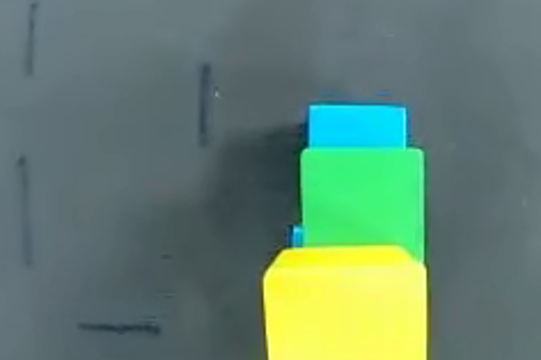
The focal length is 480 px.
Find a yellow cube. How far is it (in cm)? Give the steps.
Position in the image: (345, 306)
Edges: (267, 331), (425, 331)
Apparent size = 425 - 267 = 158 px
True size ≈ 3.0 cm
Depth = focal length × true size / apparent size = 480 × 3.0 / 158 = 9.1 cm
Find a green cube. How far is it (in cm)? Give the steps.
Position in the image: (358, 191)
Edges: (303, 204), (422, 204)
Apparent size = 422 - 303 = 119 px
True size ≈ 2.9 cm
Depth = focal length × true size / apparent size = 480 × 2.9 / 119 = 11.7 cm
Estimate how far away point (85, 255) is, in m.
0.176
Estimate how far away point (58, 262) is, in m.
0.175
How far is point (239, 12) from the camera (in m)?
0.170
